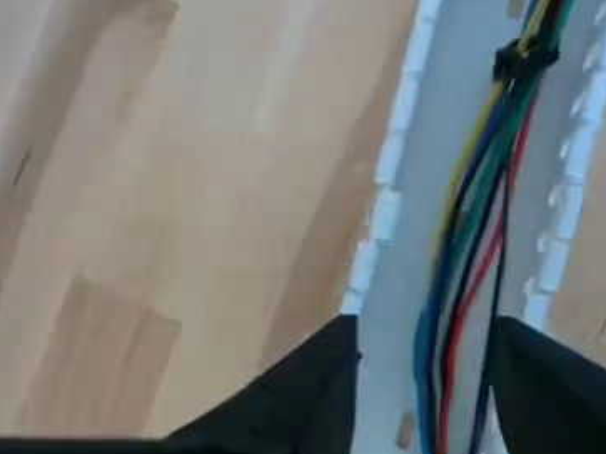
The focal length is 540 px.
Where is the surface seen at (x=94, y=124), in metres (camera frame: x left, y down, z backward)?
(0.078, -0.039, -0.219)

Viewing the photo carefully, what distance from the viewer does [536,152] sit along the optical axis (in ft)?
0.60

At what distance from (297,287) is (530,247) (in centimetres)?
8.5

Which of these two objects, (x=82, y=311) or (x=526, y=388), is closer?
(x=526, y=388)

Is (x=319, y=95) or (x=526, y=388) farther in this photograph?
(x=319, y=95)

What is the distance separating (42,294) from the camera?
21.9 cm

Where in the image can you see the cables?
(461, 279)

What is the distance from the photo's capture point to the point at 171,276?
0.690ft

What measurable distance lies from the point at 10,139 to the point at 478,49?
0.592 ft

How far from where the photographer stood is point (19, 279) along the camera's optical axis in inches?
8.72

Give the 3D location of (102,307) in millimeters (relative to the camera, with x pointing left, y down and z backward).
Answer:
(75, 31, -214)

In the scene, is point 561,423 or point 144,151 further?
point 144,151

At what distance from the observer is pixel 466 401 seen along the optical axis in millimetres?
185

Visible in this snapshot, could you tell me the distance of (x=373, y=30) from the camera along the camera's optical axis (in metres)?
0.20

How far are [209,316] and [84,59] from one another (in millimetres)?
109

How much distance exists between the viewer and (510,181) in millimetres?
185

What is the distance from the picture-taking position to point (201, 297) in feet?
0.68

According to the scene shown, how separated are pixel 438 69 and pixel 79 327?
0.542ft
